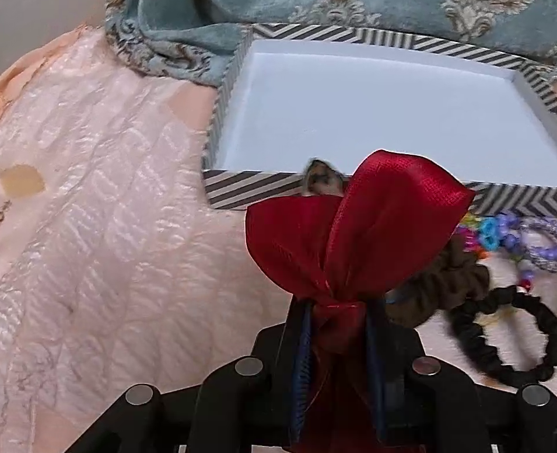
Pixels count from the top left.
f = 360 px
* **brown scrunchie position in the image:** (456, 285)
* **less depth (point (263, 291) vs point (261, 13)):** point (263, 291)
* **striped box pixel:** (245, 190)
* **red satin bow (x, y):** (356, 233)
